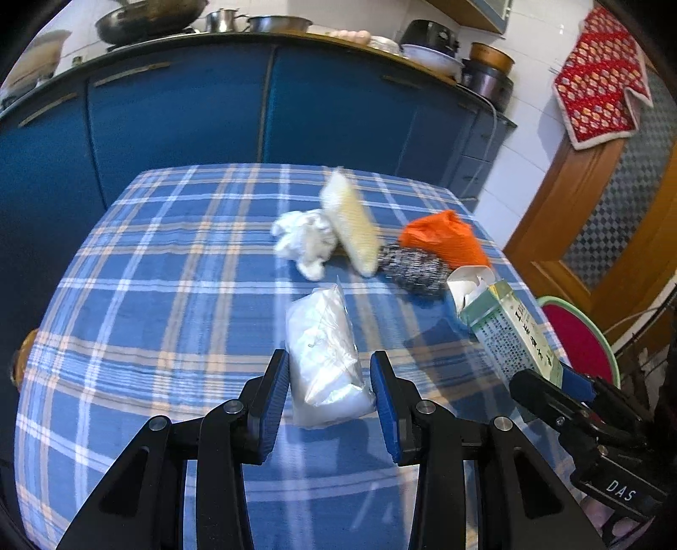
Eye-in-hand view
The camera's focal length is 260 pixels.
If you measured the yellow sponge with a tape, what would you get along its longest side? (in m) Digits only.
0.087

What is the distance between the camera and the white cloth at <306, 235>? (in m) Digits only.
0.195

Quick check: how far is the white plastic bag at <330, 392> from the white cloth at <306, 235>? (in m) Digits only.
0.126

Estimate how far from the lens the yellow sponge is. (in m) Digits only.
0.196

